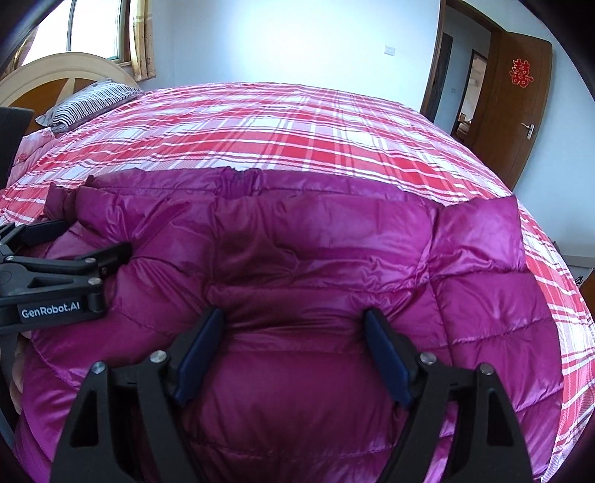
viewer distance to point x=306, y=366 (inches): 3.6
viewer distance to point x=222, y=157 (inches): 10.3
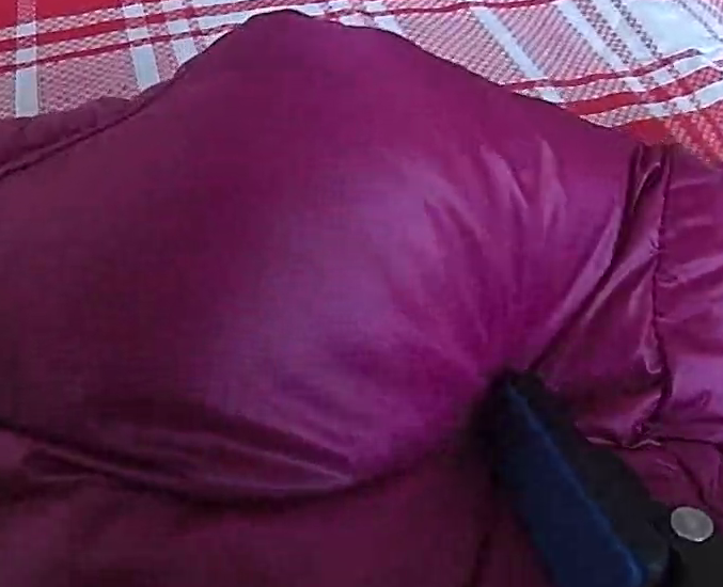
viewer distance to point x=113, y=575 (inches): 3.2
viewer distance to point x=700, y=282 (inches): 4.3
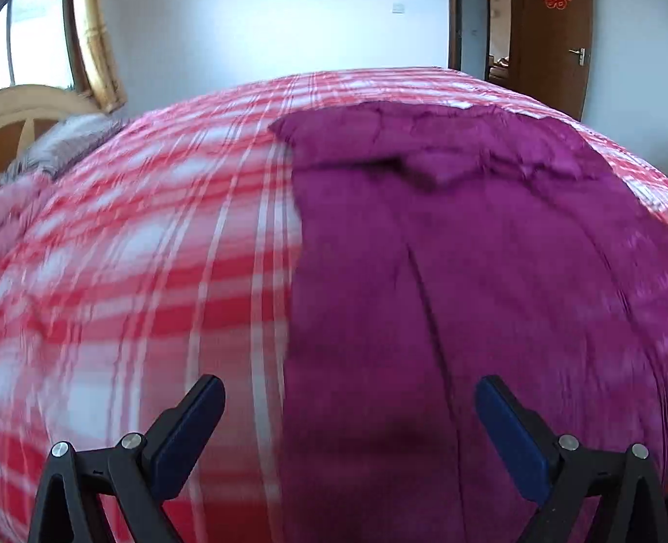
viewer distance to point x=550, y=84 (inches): 65.1
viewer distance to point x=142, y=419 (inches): 5.1
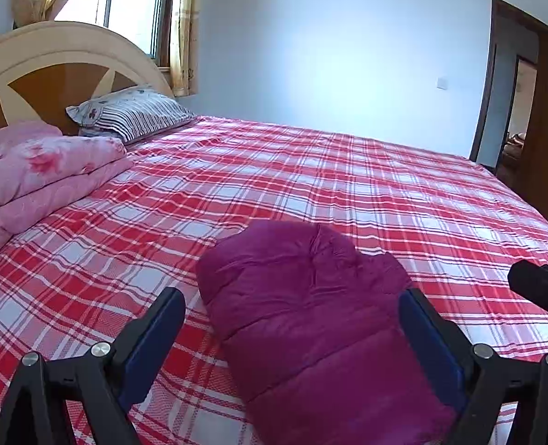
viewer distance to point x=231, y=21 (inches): 78.0
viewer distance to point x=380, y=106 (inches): 83.8
